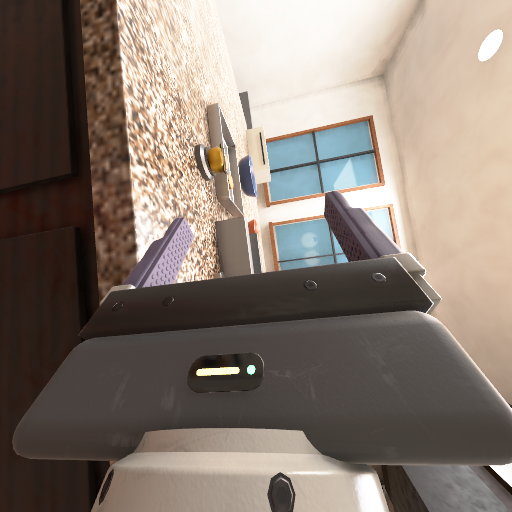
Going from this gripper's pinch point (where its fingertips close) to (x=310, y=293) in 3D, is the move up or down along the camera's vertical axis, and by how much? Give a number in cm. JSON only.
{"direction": "down", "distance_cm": 4.4}

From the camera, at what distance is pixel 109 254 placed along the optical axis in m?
0.157

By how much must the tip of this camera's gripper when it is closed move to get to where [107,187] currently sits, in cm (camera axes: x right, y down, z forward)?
(-12.9, -2.8, 1.2)

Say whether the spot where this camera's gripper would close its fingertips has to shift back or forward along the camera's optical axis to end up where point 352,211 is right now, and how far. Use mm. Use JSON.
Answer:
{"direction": "back", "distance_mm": 41}

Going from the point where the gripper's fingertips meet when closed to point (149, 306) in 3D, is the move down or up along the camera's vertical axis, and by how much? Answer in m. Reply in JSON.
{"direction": "down", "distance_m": 0.051}

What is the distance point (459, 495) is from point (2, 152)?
225.5cm

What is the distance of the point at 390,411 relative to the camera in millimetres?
34

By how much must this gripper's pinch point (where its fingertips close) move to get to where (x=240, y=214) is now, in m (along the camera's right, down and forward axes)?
(-0.040, -0.080, 0.349)

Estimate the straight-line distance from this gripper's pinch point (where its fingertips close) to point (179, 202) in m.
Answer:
0.133

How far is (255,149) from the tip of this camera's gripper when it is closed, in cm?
112.2

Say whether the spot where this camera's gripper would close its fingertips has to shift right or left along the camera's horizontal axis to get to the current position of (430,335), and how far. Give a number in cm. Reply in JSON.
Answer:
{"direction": "right", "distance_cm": 4.2}

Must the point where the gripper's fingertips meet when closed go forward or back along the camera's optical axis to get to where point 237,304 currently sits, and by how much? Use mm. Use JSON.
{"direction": "back", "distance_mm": 89}

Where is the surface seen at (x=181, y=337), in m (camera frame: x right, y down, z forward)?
(-0.022, 0.024, 0.054)

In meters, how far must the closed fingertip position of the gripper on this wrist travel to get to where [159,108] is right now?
0.195

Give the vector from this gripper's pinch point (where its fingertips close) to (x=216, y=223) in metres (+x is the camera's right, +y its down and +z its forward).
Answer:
(-0.075, -0.031, 0.207)

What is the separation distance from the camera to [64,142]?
0.209 metres

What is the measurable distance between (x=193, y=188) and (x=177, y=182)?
4.7 cm

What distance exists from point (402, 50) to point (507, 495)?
4395mm

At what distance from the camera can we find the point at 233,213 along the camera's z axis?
0.482 meters

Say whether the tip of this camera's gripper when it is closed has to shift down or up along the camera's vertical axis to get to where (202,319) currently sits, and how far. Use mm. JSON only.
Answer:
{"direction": "down", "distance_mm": 52}
